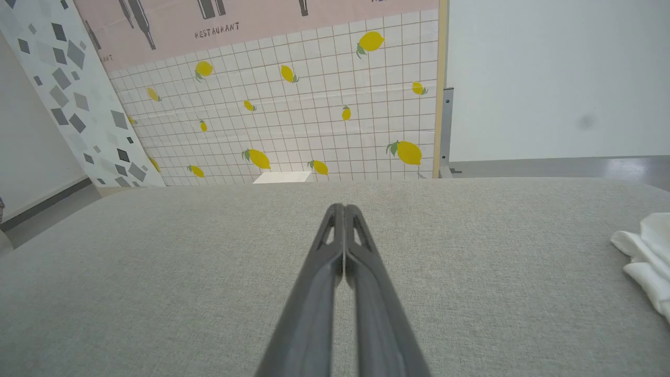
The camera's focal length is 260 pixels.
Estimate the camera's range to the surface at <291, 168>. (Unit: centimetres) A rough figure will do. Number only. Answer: 106
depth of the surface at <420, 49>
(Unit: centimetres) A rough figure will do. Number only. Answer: 73
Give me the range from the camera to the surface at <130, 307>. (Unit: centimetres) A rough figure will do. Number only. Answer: 25
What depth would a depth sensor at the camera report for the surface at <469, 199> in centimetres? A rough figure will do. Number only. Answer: 34
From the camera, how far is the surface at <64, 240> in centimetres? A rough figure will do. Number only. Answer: 41
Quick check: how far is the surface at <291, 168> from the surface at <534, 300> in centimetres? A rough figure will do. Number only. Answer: 94
